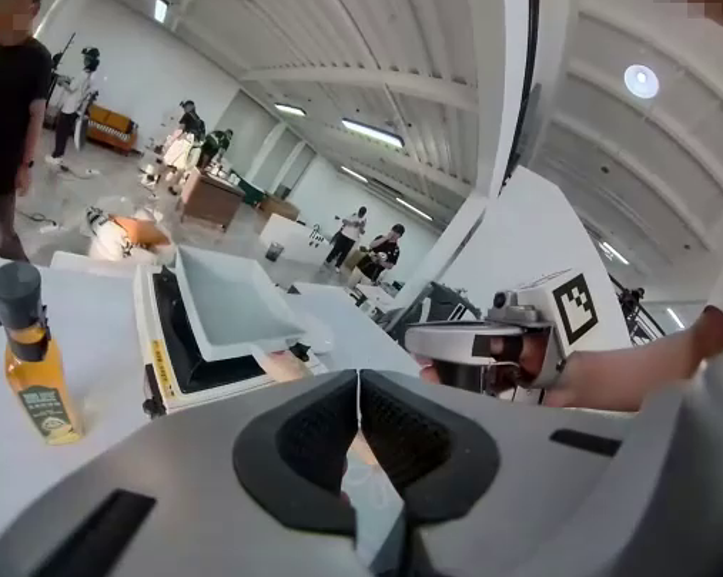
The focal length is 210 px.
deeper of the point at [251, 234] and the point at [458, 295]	The point at [251, 234]
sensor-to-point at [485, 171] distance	2.0 m
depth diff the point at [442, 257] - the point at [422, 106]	0.9 m
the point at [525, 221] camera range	3.0 m
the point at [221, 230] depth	3.1 m
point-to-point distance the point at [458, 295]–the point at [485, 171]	1.4 m
